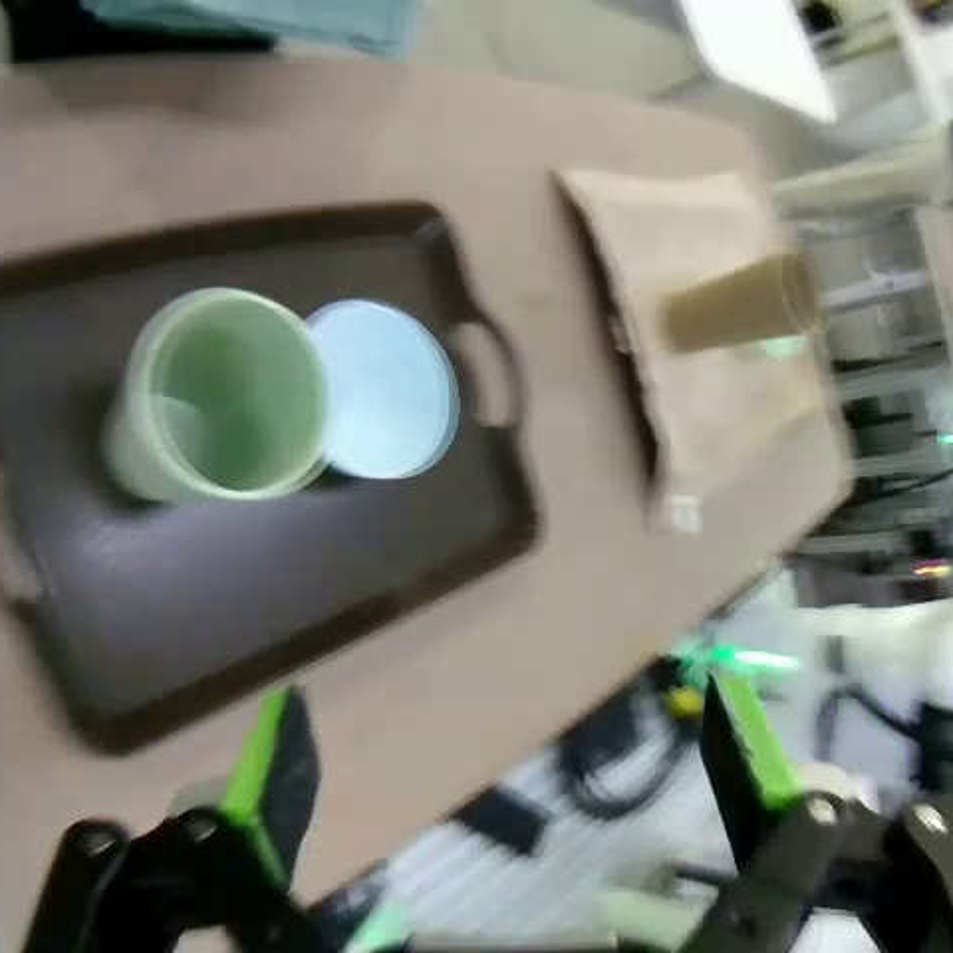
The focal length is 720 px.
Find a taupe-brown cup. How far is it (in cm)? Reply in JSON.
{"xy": [767, 298], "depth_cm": 64.9}
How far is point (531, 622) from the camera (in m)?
0.593
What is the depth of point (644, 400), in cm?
72.8
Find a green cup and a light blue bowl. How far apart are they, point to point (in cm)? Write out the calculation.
Green cup: pixel (221, 411), depth: about 38.1 cm
Light blue bowl: pixel (388, 372), depth: about 45.2 cm
Difference across the image: about 8.9 cm
Depth difference = 45.2 - 38.1 = 7.1 cm
Distance = sqrt(difference across the image^2 + depth difference^2) = sqrt(8.9^2 + 7.1^2) = 11.4 cm
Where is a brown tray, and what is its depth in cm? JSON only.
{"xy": [163, 610], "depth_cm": 38.4}
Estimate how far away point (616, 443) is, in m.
0.692
